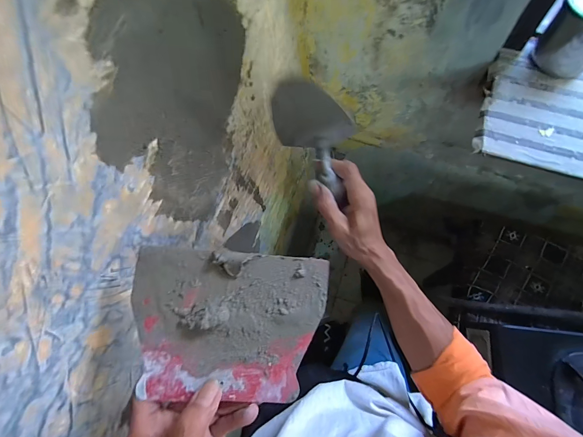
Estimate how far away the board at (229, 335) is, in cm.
26.9
